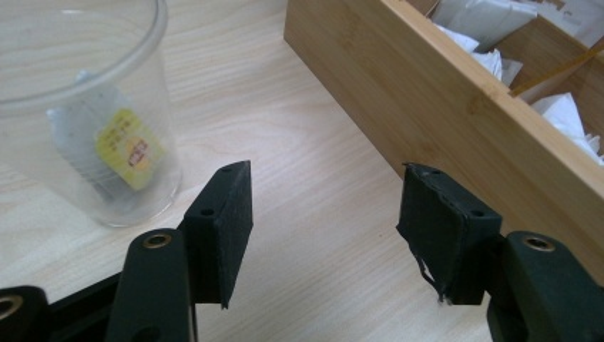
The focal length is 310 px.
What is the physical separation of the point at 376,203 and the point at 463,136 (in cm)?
5.9

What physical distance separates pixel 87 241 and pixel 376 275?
5.48 inches

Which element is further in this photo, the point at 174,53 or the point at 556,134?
the point at 174,53

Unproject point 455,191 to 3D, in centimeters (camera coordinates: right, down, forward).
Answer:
(4.1, 0.5, 8.2)

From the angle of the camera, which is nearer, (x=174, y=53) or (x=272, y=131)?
(x=272, y=131)

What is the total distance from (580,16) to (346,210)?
0.640ft

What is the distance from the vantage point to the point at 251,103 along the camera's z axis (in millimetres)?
201

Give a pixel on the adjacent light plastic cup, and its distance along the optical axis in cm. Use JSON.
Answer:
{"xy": [93, 107], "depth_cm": 7.8}

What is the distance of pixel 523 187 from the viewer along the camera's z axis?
0.126 metres

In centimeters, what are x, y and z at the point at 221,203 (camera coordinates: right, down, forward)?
(-2.0, 0.8, 7.7)

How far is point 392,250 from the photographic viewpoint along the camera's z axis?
163 millimetres

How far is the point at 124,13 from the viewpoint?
10.7 cm

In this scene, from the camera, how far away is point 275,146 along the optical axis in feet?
0.612

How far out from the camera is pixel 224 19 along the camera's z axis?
24.2 centimetres

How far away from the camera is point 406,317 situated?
14.7 centimetres

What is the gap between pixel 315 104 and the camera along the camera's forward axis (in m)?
0.209

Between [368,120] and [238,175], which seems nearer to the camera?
[238,175]

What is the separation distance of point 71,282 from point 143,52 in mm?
112
